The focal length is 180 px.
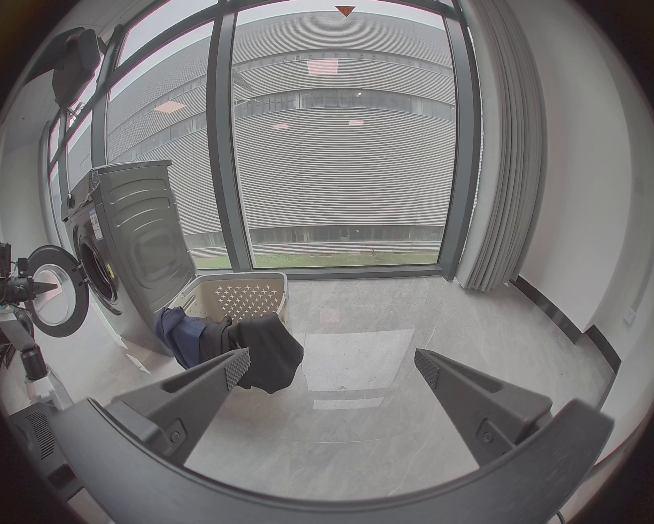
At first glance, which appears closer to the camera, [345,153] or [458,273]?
[345,153]

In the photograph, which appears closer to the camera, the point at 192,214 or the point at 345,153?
the point at 345,153

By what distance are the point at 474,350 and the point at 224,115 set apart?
1.81 meters

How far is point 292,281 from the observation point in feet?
4.02

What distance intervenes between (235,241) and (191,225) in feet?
1.55

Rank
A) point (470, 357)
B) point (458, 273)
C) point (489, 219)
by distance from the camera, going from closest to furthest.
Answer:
1. point (470, 357)
2. point (489, 219)
3. point (458, 273)

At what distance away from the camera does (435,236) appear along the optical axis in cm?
117.6

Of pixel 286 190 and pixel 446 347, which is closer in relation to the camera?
pixel 446 347

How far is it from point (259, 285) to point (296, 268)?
2.100 ft

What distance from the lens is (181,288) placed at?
2.332 feet

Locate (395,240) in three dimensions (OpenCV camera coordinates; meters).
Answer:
(0.475, -0.151, 1.201)

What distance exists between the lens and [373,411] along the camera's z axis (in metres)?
0.47

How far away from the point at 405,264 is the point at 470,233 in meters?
0.51

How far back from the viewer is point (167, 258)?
2.080 feet

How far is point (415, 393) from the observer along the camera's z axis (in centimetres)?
50.7

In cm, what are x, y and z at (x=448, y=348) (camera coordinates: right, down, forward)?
(55.1, 39.6, 66.3)

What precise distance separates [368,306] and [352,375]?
43.7cm

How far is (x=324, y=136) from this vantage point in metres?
0.90

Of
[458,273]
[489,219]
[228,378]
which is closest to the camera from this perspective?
[228,378]

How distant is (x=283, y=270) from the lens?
1247 millimetres

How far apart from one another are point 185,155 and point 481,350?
2.05m

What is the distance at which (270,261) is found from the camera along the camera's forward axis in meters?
1.28

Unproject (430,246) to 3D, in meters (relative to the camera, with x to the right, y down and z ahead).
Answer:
(0.764, -0.116, 1.213)
